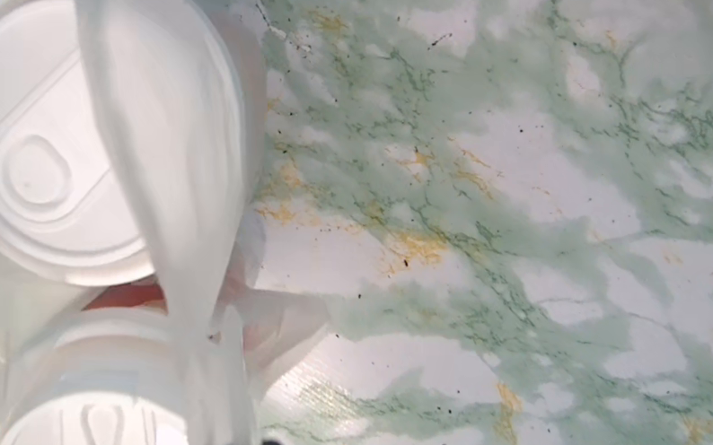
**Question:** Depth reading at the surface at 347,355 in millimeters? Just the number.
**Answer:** 373

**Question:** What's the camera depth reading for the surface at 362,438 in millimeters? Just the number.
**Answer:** 387

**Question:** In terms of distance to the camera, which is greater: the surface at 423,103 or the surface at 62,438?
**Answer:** surface at 423,103

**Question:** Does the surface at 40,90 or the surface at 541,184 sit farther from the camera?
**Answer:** surface at 541,184

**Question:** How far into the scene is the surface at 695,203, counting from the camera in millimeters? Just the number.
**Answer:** 384

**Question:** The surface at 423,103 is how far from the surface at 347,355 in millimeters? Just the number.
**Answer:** 144

